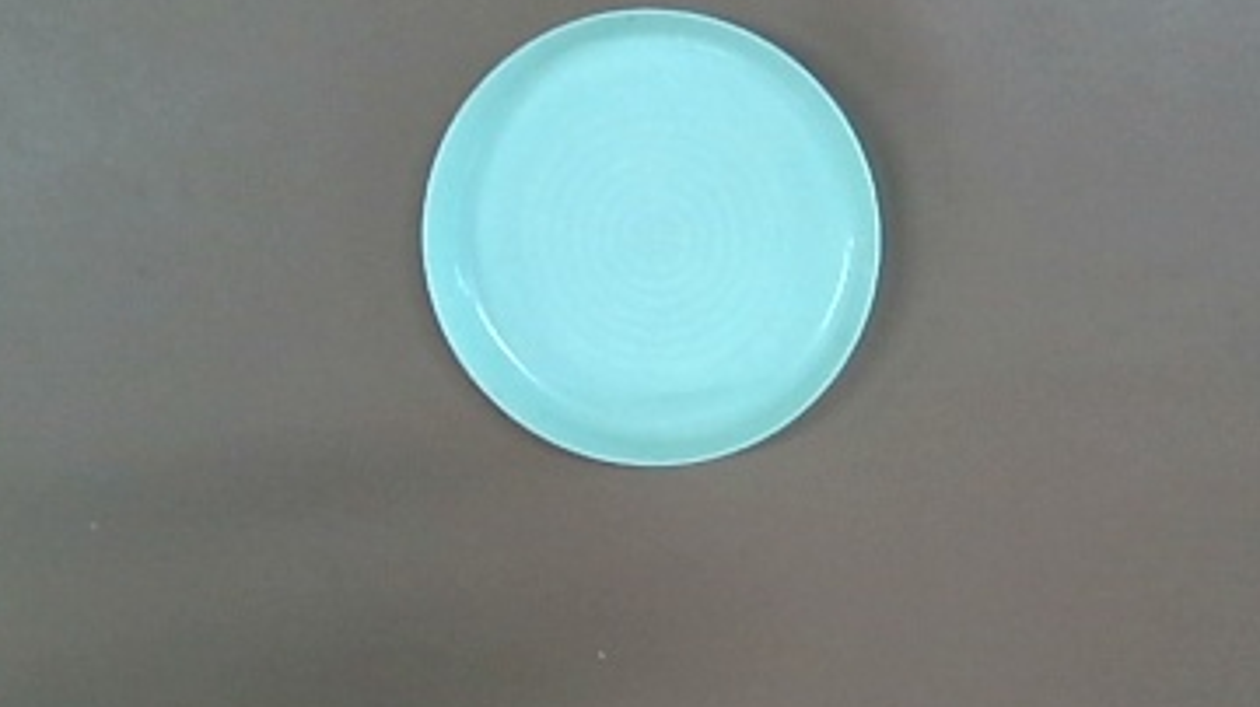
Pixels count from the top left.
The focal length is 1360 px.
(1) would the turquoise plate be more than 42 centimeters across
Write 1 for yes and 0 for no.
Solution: 0
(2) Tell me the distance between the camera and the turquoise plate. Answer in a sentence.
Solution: The camera's distance to the turquoise plate comes out to 55.9 centimeters.
